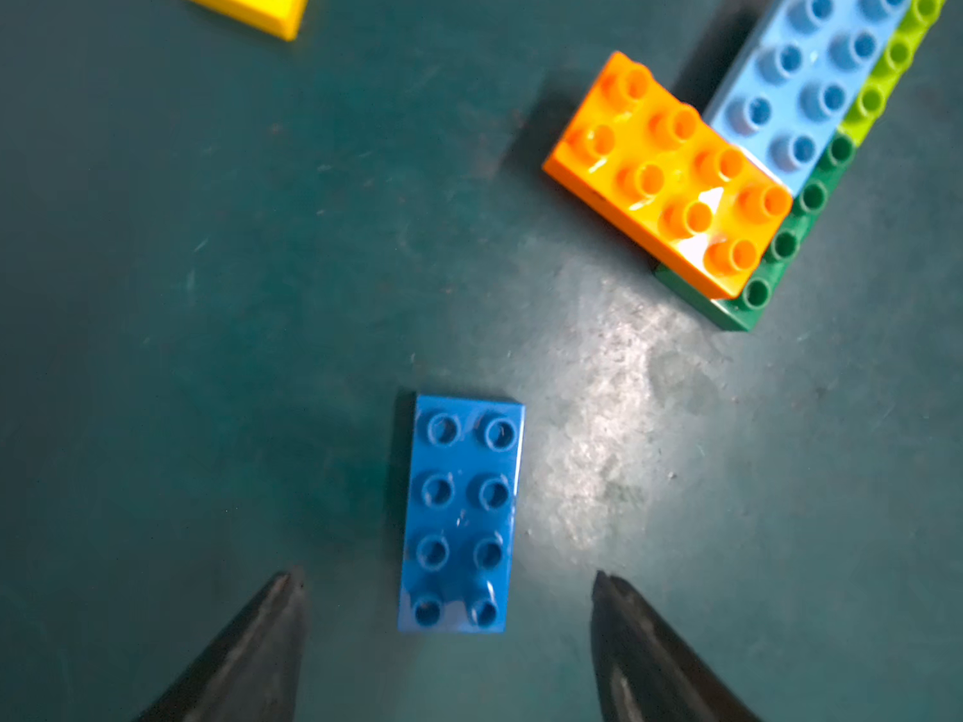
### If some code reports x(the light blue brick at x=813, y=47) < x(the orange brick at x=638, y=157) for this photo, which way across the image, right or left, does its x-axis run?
Left.

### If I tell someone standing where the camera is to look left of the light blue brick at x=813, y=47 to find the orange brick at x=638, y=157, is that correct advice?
Yes.

